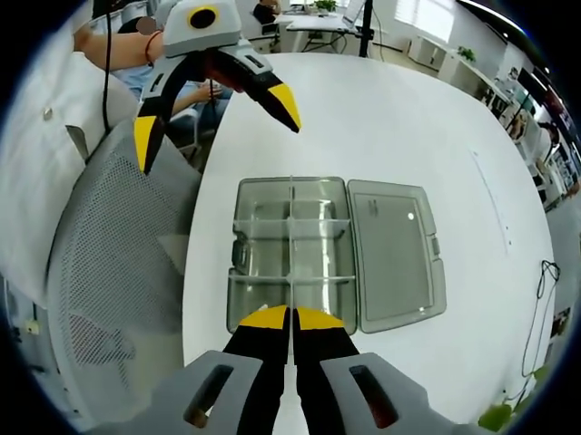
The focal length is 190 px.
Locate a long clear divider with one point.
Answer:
(290, 258)

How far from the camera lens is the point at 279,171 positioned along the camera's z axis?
0.263m

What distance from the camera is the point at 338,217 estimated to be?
21.8 centimetres

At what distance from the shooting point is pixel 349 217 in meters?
0.192

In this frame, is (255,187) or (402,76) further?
(402,76)

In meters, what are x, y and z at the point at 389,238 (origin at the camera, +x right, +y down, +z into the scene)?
(0.110, 0.019, 0.194)

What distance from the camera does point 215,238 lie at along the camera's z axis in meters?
0.227

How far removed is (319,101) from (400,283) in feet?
1.170

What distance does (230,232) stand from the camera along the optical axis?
22.9cm

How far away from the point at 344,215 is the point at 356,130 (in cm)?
18.6

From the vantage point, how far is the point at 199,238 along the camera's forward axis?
227 mm

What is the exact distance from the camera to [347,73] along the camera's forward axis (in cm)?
40.0

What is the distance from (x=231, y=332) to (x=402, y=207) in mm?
229

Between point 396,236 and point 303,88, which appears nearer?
point 396,236

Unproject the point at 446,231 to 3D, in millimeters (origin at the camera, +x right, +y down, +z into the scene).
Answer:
(229, 14, 216)

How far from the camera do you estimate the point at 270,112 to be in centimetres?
15.6

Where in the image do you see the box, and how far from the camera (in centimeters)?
[238, 273], 17.5 centimeters

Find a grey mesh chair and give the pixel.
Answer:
(110, 300)

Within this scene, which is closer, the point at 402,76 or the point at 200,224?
the point at 200,224

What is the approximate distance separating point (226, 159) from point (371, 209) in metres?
0.222
